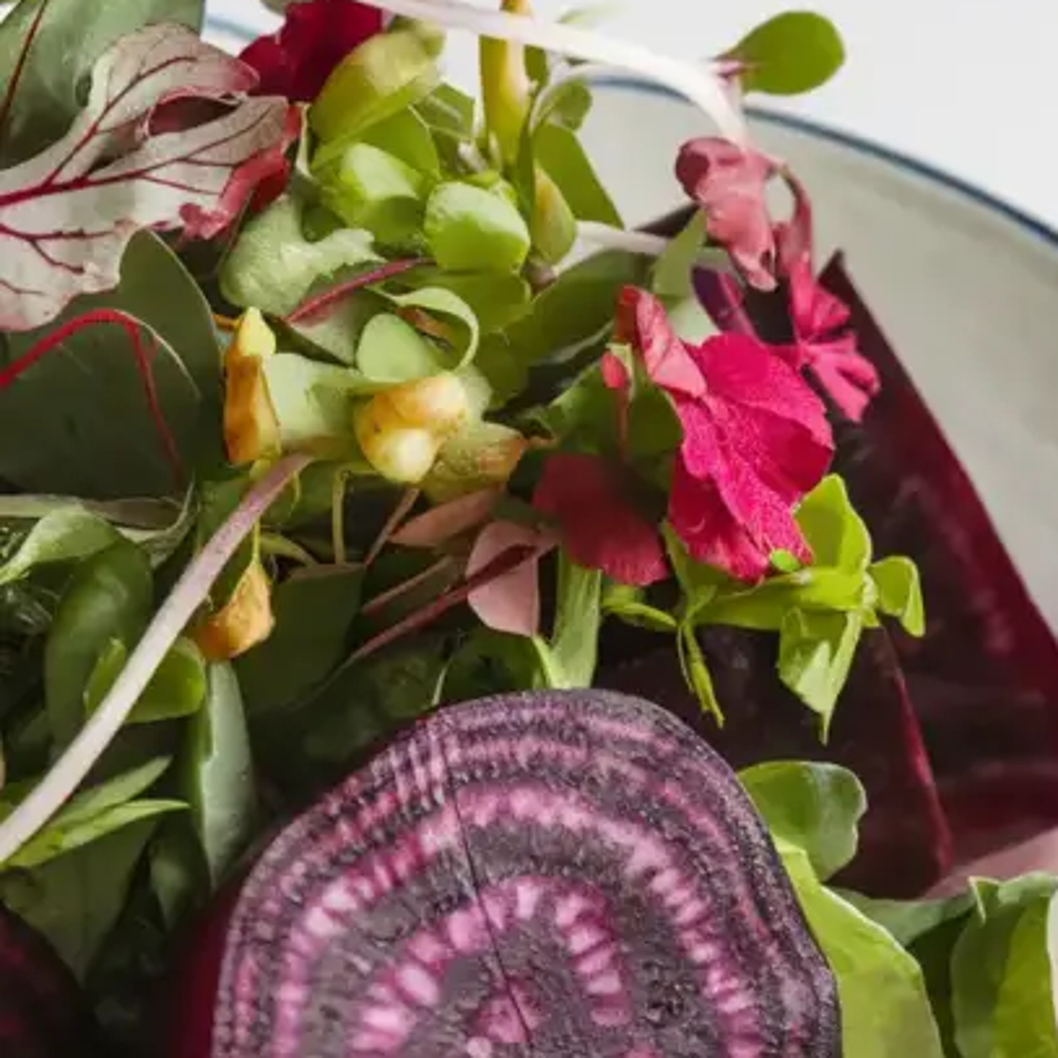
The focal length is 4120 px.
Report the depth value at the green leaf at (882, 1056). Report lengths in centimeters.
Approximately 35.9 centimeters.
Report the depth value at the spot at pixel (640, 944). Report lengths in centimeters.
Approximately 34.1 centimeters.
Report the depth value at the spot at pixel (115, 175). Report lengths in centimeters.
Approximately 34.5 centimeters.
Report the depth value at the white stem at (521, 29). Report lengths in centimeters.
Approximately 36.5 centimeters.
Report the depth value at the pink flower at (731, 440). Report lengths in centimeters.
Approximately 34.6 centimeters.
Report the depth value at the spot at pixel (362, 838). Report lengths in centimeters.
Approximately 33.3 centimeters.
